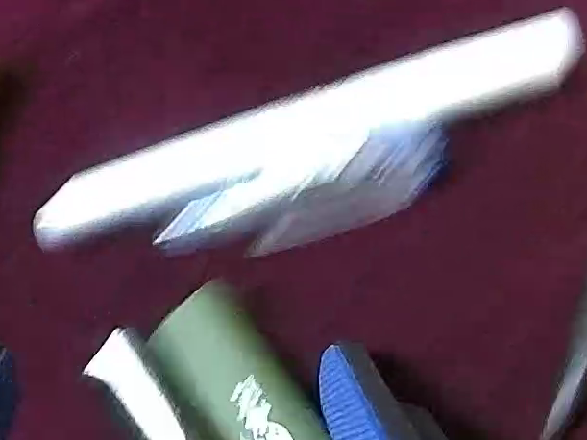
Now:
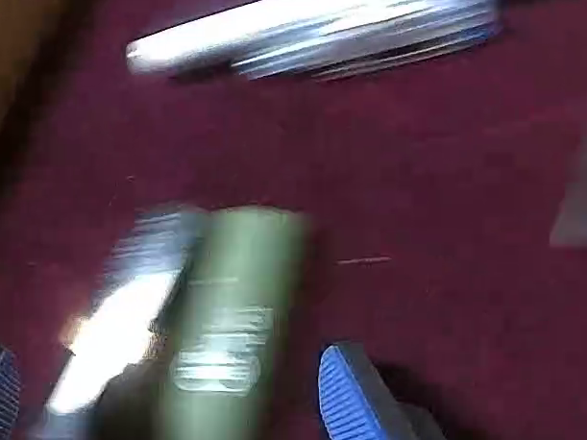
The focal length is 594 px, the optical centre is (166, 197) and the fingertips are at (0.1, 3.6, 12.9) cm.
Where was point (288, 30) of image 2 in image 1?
[216, 184]
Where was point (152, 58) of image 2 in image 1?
[62, 226]
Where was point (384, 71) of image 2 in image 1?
[330, 240]
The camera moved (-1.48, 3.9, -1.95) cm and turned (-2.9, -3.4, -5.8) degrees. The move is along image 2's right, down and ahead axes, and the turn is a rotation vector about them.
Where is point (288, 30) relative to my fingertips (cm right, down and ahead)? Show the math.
Same point in image 1: (216, 184)
Lens distortion: small
Without the rotation = (216, 184) rotated by (2.9, 3.4, 5.8) degrees = (254, 161)
Shift in y = 161 − 30 = 131 px
Pixels from centre = 161 − 197 = -36 px
Depth = (focal length × move down − pixels from centre × move ahead) / shift = (594 × 3.9 − (-36) × (-1.95)) / 131 = (2316.6 − 70.2) / 131 = 2246.4 / 131 = 17.1 cm
Right of the camera ≈ 3.7 cm
Down from the camera ≈ -5.1 cm
Offset = (right, down, depth) − fingertips = (3.7, -5.1, 17.1) − (0.1, 3.6, 12.9) = (3.6, -8.7, 4.2) cm
Between the fingers? no
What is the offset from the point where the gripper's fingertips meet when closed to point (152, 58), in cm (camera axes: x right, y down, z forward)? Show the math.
Same point in image 1: (62, 226)
Lens distortion: small
Without the rotation = (62, 226) rotated by (2.9, 3.4, 5.8) degrees = (97, 187)
Shift in y = 187 − 58 = 129 px
Pixels from centre = 187 − 197 = -10 px
Depth = (focal length × move down − pixels from centre × move ahead) / shift = (594 × 3.9 − (-10) × (-1.95)) / 129 = (2316.6 − 19.5) / 129 = 2297.1 / 129 = 17.8 cm
Right of the camera = (x − centre x) × depth / focal length = (152 − 166) × 17.8 / 594 = -0.4 cm
Down from the camera = (y − centre y) × depth / focal length = (58 − 197) × 17.8 / 594 = -4.2 cm
Offset = (right, down, depth) − fingertips = (-0.4, -4.2, 17.8) − (0.1, 3.6, 12.9) = (-0.5, -7.8, 4.9) cm
Between the fingers? no
